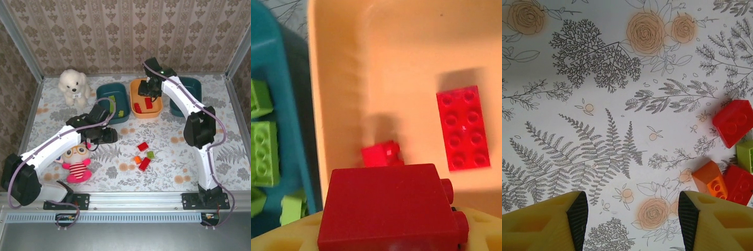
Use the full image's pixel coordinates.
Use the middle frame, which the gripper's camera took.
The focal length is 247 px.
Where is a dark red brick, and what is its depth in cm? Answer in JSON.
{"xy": [386, 223], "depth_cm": 6.1}
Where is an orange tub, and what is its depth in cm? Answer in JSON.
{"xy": [340, 71], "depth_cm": 19.8}
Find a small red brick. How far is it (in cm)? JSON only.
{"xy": [382, 155], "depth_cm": 19.5}
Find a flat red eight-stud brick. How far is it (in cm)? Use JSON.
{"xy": [463, 128], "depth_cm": 18.6}
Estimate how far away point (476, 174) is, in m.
0.205
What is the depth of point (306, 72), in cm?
20.1
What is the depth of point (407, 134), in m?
0.219
